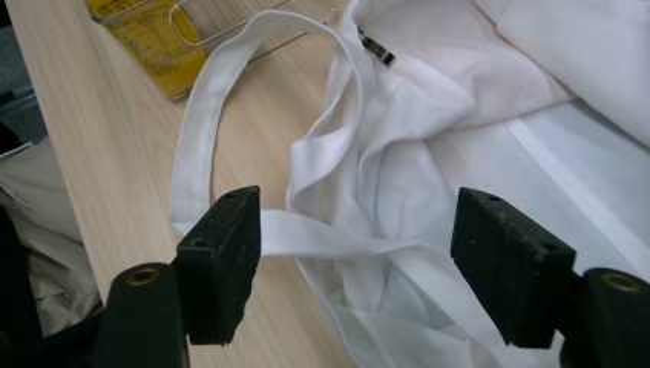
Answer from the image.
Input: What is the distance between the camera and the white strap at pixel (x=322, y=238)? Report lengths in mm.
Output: It's roughly 157 mm from the lens.
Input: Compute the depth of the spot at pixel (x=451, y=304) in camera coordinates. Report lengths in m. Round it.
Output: Around 0.15 m.
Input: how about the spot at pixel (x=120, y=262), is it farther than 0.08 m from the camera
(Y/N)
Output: Y.
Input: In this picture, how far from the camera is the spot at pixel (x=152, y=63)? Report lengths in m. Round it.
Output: Roughly 0.21 m from the viewpoint.
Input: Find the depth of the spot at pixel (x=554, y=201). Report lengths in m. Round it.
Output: About 0.20 m.
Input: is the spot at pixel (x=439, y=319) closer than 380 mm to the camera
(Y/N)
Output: Y.
